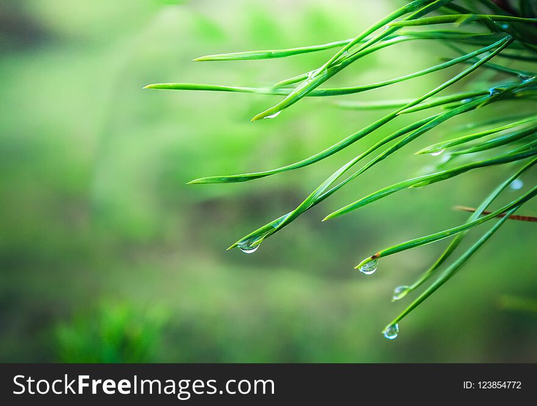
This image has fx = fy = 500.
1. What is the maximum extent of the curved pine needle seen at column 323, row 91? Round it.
About 2 in
